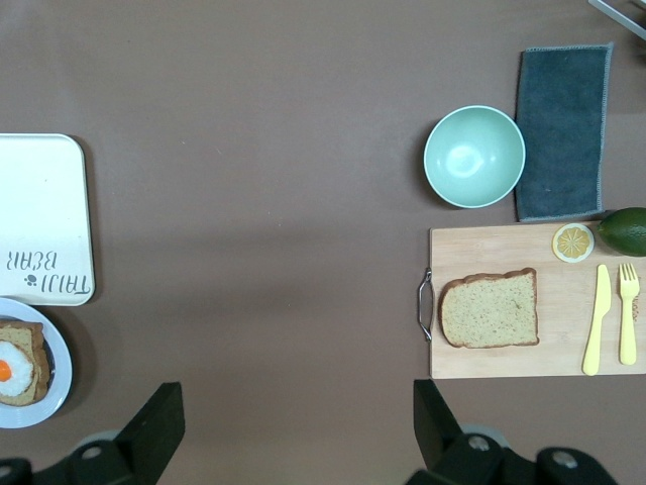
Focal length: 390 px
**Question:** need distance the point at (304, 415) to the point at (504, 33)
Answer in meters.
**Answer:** about 0.647 meters

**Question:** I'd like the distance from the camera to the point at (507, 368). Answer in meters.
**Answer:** about 0.602 meters

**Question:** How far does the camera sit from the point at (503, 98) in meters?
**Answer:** about 0.551 meters

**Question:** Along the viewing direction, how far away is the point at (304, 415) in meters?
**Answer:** about 0.638 meters

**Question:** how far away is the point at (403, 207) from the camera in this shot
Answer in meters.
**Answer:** about 0.581 meters

